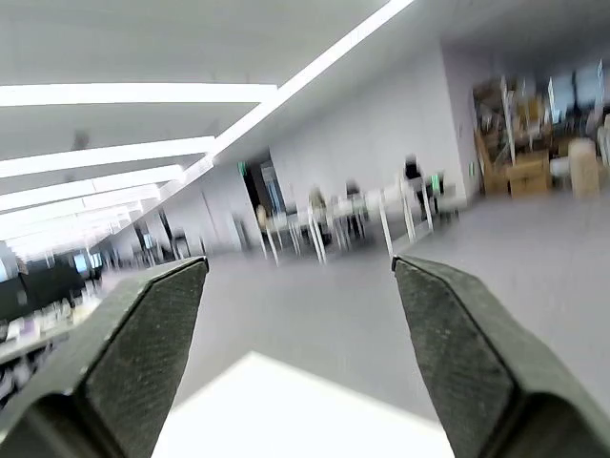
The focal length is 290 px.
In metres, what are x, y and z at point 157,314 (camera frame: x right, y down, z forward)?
(-0.035, 0.016, 0.071)

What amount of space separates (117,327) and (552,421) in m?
0.08

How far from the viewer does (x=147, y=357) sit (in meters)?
0.07

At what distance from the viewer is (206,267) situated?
3.97 inches

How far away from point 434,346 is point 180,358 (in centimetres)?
6.8

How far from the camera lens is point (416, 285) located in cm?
8.3

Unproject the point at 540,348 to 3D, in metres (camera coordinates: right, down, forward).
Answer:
(0.044, 0.019, 0.054)

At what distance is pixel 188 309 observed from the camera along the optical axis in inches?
3.41

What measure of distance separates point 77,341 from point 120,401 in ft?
0.05

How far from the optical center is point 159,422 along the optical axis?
71mm

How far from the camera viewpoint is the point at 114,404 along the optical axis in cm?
5.7

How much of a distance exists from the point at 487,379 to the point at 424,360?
24mm

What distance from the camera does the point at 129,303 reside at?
0.07 m

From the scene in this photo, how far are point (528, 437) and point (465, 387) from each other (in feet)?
0.04

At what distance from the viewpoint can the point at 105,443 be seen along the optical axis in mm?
54

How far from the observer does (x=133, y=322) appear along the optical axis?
63 millimetres

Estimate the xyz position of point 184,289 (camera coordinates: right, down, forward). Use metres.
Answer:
(-0.034, 0.012, 0.085)
